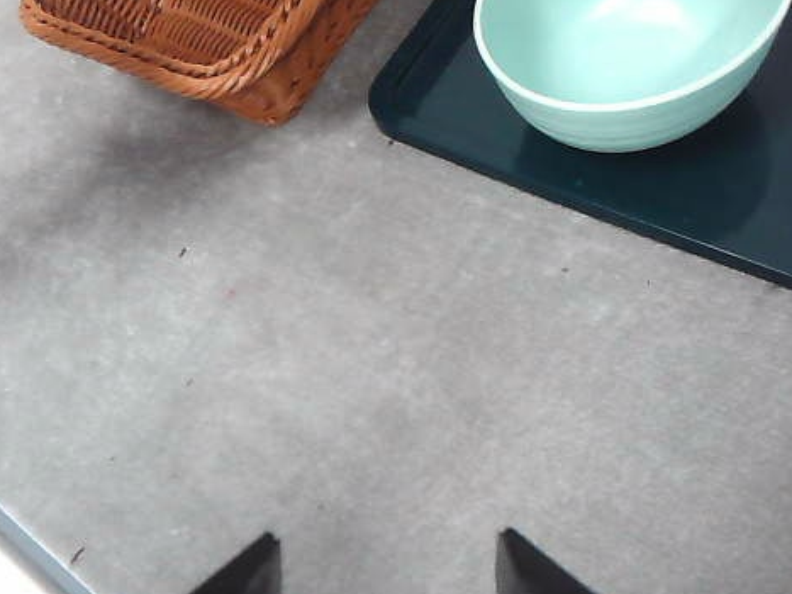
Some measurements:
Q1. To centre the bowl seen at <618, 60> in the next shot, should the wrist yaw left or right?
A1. right

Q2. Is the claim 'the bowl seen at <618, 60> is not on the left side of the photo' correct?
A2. yes

